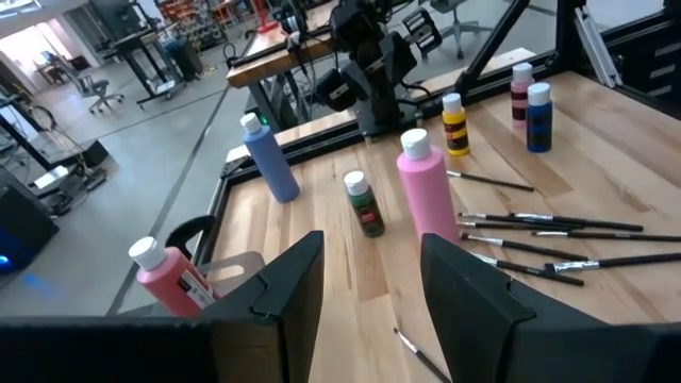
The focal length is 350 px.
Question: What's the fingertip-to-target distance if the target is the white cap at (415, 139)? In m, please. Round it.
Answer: 0.26 meters

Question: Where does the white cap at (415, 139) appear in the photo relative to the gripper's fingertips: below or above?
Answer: Above

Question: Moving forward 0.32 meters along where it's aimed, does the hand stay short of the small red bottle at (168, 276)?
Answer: No

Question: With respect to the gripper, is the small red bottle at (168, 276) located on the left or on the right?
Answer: Left

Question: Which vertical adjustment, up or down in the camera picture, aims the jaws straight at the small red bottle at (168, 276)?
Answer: Down

